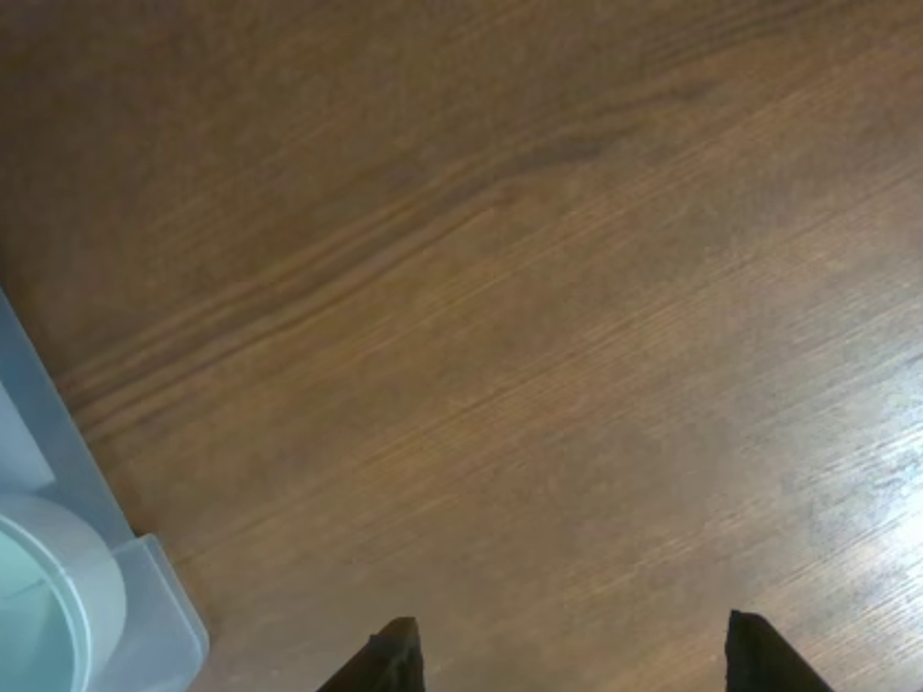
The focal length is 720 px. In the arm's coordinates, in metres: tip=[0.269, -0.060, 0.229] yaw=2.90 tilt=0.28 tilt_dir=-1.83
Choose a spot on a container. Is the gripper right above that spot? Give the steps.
Container: pixel (31, 635)
Spot straight below the gripper: (556, 394)
Gap right in the picture: about -0.223 m
Gap up in the picture: about -0.100 m
Picture right, in the arm's axes = (cos(yaw), sin(yaw)) = (cos(2.90), sin(2.90)) = (-0.971, 0.239)
Picture up, in the arm's axes = (-sin(yaw), cos(yaw)) = (-0.239, -0.971)
Move = gap right * picture right + gap up * picture up = -0.223 * (-0.971, 0.239) + (-0.100) * (-0.239, -0.971) = (0.240, 0.044) m
Goal = tip + move = (0.269, -0.060) + (0.240, 0.044) = (0.509, -0.016) m
Distance to move = sqrt(0.240^2 + 0.044^2) = 0.244 m
Lined up (within 0.02 m)? 0.244 >= 0.02, so no
